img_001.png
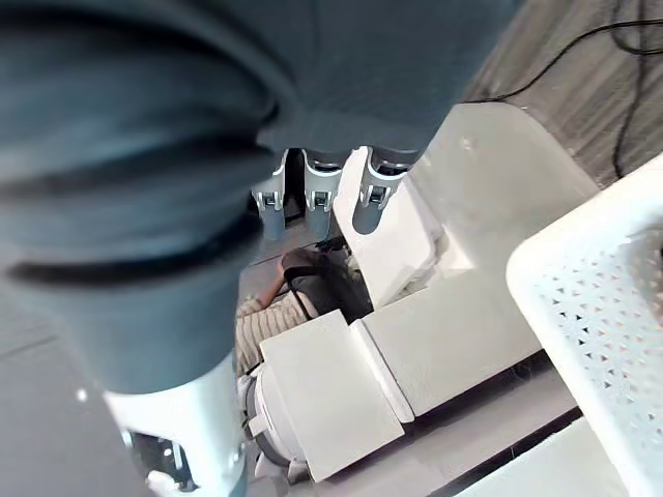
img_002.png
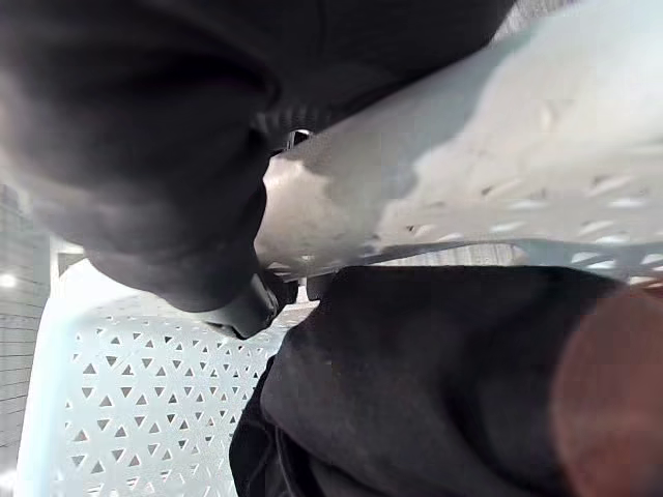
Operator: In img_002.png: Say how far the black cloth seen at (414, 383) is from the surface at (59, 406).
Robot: 179 mm
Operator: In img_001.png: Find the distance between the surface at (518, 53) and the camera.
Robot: 673 mm
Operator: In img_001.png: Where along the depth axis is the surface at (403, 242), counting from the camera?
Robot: 629 mm
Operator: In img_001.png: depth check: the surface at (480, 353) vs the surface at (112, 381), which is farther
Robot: The surface at (480, 353)
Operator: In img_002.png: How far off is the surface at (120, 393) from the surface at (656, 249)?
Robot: 242 mm
